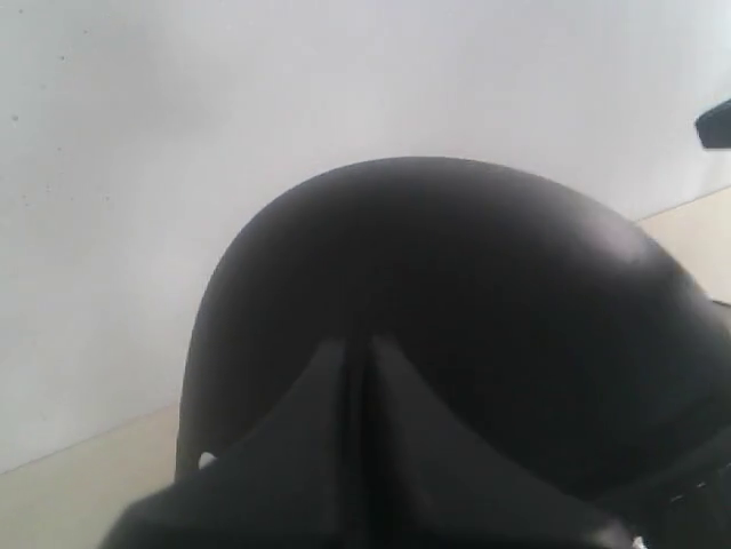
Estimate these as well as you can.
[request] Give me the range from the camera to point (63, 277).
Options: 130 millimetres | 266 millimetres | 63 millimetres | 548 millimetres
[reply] 548 millimetres
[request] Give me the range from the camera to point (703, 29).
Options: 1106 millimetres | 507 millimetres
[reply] 1106 millimetres
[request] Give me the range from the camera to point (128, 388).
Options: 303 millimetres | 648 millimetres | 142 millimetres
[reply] 648 millimetres
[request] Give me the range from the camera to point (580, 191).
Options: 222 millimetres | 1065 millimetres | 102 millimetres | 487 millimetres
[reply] 1065 millimetres
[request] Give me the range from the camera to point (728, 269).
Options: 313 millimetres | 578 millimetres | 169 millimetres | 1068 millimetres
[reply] 1068 millimetres
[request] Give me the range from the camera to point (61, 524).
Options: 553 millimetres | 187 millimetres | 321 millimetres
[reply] 553 millimetres
